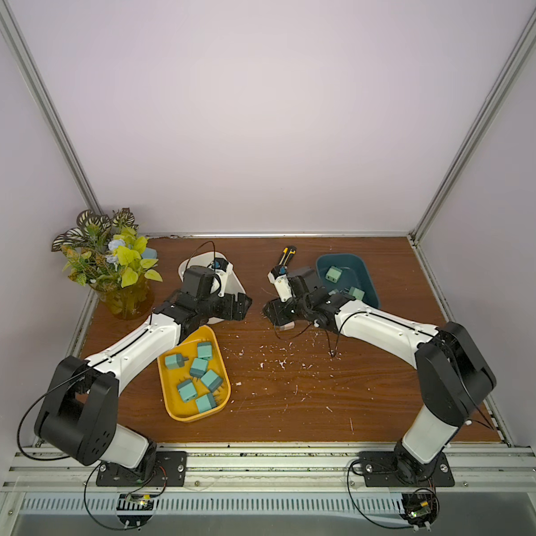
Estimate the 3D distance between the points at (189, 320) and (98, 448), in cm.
26.1
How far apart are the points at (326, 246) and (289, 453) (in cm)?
69.3
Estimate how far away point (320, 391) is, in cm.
86.7
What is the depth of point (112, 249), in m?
0.85
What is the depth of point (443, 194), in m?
1.08
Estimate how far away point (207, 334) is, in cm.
91.3
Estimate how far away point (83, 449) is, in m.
0.42
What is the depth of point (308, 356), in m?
0.93
